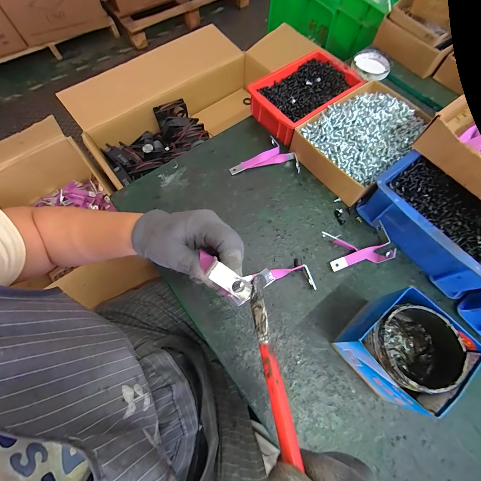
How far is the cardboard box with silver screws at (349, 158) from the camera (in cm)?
43.8
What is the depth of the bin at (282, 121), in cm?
48.4
